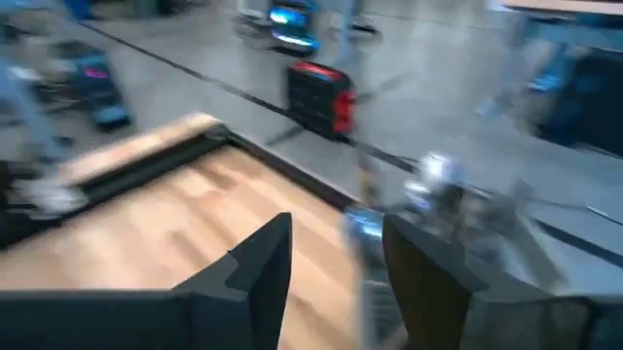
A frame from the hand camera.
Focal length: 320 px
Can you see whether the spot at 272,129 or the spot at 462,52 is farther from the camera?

spot at 462,52

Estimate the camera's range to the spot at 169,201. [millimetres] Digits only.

512

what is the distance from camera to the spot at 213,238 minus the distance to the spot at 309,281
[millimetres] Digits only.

59

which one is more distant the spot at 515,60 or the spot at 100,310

spot at 515,60

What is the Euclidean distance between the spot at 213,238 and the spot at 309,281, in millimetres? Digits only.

153

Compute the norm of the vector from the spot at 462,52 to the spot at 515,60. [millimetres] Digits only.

1097

